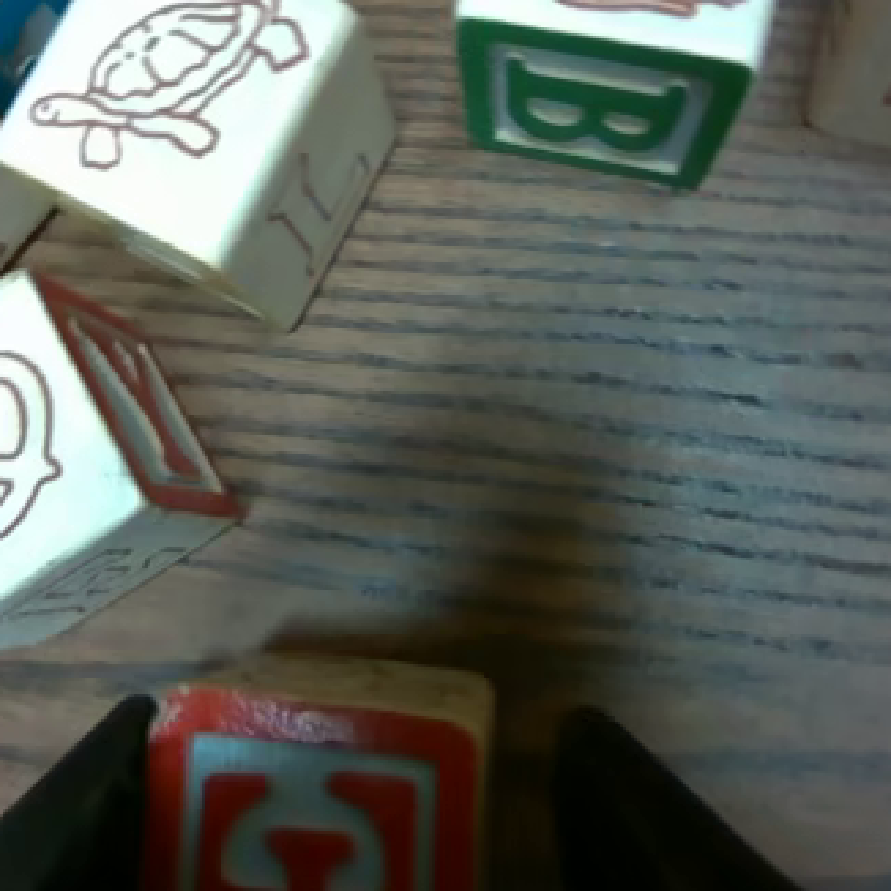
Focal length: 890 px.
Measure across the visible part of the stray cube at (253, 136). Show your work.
True size: about 3.8 cm
Endpoints: (57, 33), (364, 195)
Size in the image = sqrt((364 - 57)^2 + (195 - 33)^2) = 347 px
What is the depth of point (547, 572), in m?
0.106
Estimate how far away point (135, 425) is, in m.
0.094
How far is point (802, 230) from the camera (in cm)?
10.7
